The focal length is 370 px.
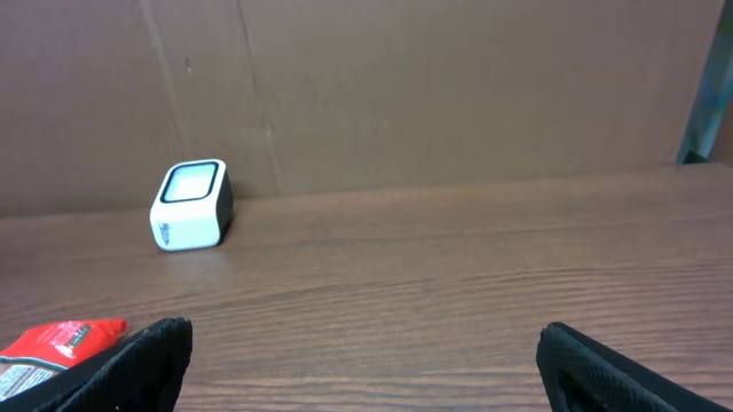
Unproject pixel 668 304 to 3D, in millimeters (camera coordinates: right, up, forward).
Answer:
(274, -90, 330)

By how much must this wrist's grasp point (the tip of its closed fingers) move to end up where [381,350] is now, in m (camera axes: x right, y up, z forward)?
(0.016, -0.091, 0.223)

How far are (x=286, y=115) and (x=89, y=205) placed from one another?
1.365 ft

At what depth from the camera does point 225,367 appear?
0.319 m

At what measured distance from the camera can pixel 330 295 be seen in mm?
391

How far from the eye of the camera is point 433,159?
2.005 ft

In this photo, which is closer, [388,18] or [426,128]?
[388,18]

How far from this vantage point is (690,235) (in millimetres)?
421

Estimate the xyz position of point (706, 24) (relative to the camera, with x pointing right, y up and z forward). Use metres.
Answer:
(0.476, 0.250, 0.512)

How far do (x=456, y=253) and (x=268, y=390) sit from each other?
25.1 cm

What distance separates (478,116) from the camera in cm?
57.7

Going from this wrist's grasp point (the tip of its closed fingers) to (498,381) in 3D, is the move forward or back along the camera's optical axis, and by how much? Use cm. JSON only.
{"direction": "forward", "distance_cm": 18.5}

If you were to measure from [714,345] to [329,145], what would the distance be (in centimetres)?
50.2

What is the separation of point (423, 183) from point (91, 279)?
49.3 cm

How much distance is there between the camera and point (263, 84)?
566 millimetres

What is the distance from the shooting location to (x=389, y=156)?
0.610 meters

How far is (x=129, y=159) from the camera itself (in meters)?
0.630

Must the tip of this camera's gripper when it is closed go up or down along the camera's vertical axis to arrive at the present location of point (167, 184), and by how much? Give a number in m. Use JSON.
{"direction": "up", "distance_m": 0.063}

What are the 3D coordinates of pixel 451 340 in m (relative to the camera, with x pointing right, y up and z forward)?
(0.077, -0.118, 0.320)

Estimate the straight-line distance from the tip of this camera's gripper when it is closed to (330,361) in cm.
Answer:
24.1

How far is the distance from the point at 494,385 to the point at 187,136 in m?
0.567

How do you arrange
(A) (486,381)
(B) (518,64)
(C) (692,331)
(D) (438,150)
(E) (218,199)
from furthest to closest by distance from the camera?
(D) (438,150) → (B) (518,64) → (E) (218,199) → (C) (692,331) → (A) (486,381)

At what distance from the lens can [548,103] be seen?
565mm

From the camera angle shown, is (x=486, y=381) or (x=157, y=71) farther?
(x=157, y=71)

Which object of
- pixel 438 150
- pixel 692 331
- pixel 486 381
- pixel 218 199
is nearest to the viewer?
pixel 486 381

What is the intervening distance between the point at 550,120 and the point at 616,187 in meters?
0.138

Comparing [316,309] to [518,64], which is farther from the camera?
[518,64]
